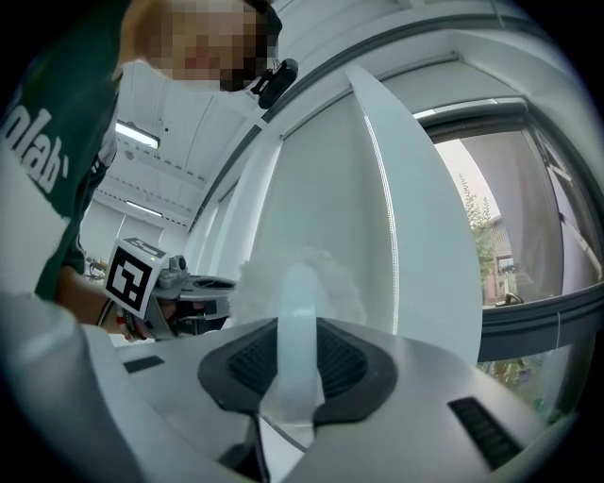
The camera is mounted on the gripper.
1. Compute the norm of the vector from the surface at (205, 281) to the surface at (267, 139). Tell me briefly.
Somewhere around 117.7 cm.
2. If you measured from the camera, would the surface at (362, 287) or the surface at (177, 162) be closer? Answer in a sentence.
The surface at (362, 287) is closest.
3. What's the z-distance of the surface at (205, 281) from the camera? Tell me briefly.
Roughly 17.8 cm.
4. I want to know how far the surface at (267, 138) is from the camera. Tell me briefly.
96.3 cm, roughly.
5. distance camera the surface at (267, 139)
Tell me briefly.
96.2 cm, roughly.
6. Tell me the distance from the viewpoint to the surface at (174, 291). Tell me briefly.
Roughly 12.4 cm.
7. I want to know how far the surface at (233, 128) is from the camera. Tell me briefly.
Somewhere near 125.9 cm.
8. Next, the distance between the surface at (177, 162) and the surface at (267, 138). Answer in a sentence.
They're about 182.5 cm apart.
